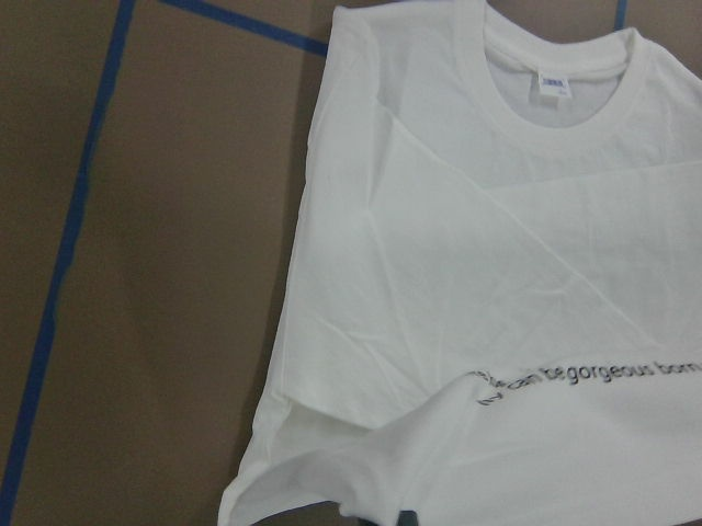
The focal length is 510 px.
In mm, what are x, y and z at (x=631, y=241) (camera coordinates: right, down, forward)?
(249, -22, 454)

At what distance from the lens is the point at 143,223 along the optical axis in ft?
1.167

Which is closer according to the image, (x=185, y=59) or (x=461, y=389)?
(x=461, y=389)

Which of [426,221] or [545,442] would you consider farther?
[426,221]

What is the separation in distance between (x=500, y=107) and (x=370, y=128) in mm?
115

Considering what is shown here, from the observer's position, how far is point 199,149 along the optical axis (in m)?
0.366

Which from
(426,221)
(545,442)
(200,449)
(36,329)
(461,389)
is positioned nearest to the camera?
(461,389)

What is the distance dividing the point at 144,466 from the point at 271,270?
162mm

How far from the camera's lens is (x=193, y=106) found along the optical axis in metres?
0.366

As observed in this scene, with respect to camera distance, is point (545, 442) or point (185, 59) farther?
point (185, 59)

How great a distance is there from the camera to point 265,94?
14.93 inches

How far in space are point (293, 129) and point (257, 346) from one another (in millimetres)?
164

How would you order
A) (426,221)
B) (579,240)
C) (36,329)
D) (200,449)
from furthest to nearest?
(579,240) > (426,221) > (200,449) > (36,329)

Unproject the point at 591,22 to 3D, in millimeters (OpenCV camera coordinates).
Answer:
(210, -214, 445)

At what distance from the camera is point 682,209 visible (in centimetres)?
46.9

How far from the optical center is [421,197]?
405 mm

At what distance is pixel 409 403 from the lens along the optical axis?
0.396 metres

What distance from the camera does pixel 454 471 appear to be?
0.227 meters

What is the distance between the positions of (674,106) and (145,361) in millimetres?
501

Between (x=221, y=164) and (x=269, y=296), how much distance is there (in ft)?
0.334

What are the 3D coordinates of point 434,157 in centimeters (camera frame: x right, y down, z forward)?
(6.7, -8.7, 40.8)

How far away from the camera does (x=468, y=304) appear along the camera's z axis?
1.350 feet

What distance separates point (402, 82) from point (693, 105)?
28.7 centimetres
